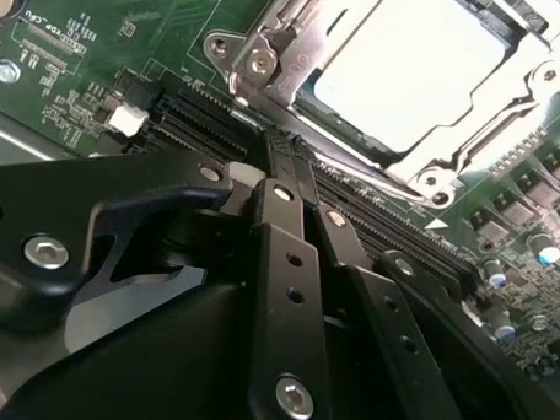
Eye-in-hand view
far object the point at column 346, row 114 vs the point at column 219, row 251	the point at column 346, row 114
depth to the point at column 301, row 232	10.7cm
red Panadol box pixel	red Panadol box not found
